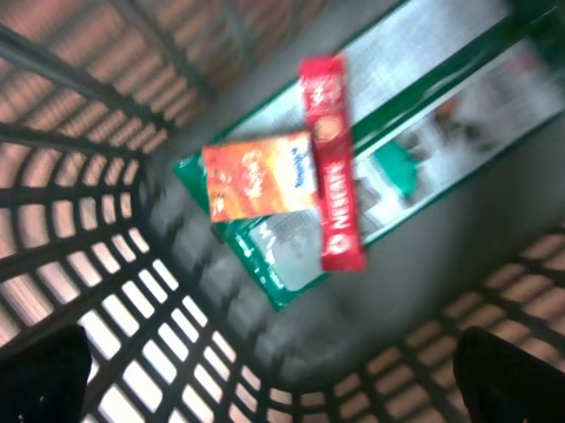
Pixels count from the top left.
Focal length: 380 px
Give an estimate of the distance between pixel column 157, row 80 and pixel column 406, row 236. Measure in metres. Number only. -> 0.215
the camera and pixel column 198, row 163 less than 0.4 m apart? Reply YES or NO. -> YES
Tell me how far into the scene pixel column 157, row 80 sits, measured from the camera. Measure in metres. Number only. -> 0.173
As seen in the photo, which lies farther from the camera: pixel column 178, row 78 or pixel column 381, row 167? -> pixel column 381, row 167
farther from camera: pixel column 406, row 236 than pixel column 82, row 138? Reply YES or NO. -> YES
